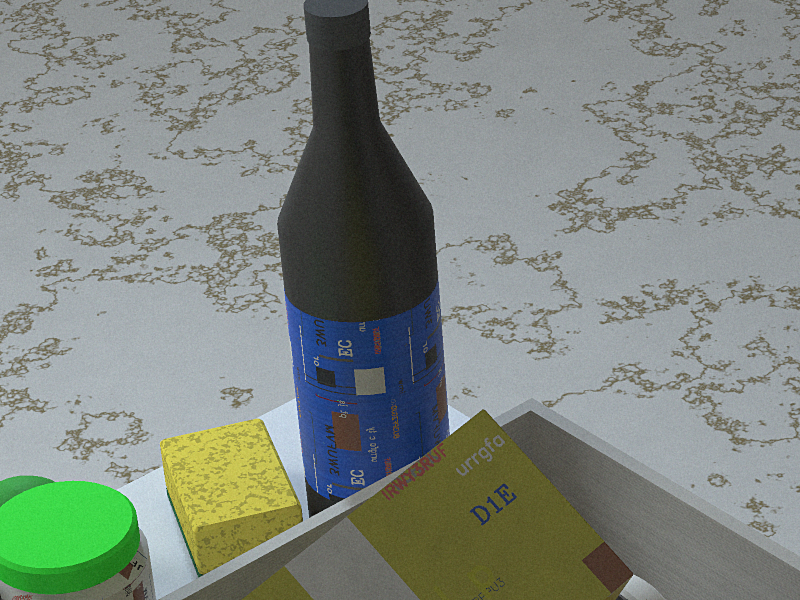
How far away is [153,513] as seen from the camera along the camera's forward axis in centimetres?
142.1

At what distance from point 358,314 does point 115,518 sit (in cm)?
15.4

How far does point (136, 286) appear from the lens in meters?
2.977

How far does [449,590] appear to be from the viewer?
1117 millimetres

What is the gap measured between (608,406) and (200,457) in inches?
53.27

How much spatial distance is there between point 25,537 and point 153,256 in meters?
1.813

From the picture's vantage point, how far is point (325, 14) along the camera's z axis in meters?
1.229

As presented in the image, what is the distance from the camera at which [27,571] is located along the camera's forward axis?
120.7 centimetres

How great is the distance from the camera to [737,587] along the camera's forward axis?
1265 millimetres

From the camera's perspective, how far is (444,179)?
313.3 cm

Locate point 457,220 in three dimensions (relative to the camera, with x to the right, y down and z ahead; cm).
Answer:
(6.5, -9.0, 305.0)

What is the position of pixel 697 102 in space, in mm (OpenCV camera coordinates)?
(361, -239, 3250)

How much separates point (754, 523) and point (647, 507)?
1.258 metres

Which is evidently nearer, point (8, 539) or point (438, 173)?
point (8, 539)

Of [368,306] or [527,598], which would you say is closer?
[527,598]

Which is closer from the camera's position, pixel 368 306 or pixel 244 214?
pixel 368 306

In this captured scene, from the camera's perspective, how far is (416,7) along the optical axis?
352.7cm
